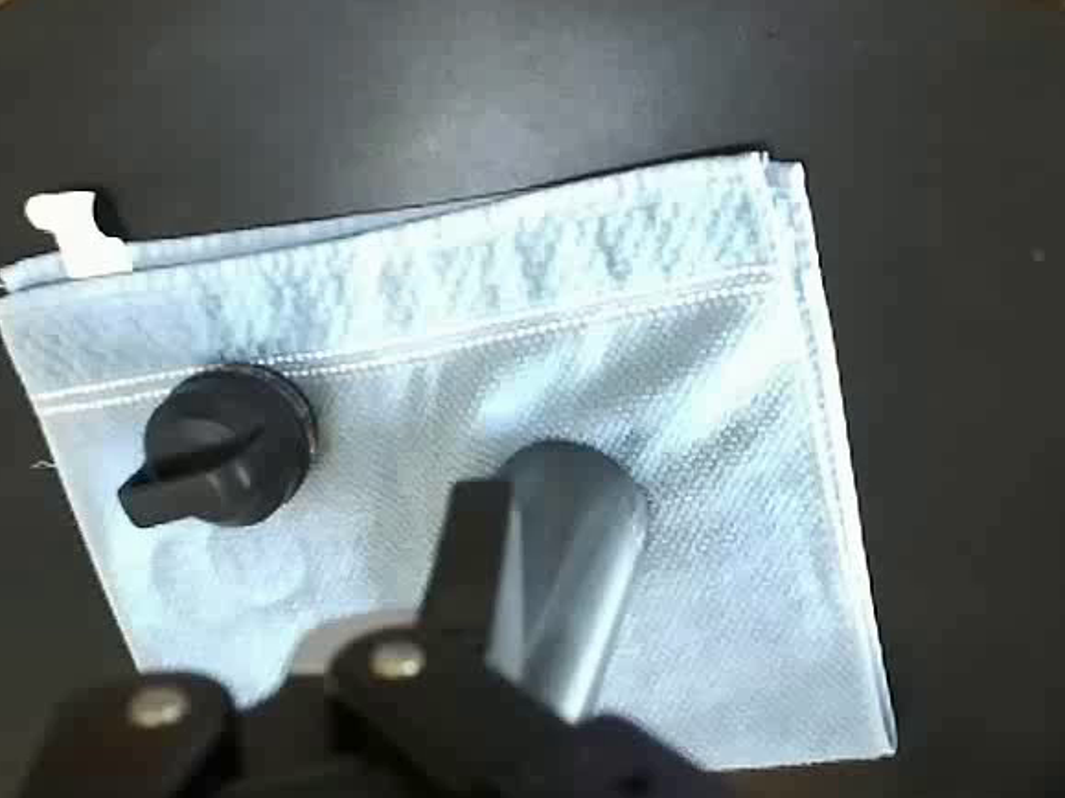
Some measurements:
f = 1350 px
The true width of the lid at (225, 447) is 7.3 cm.
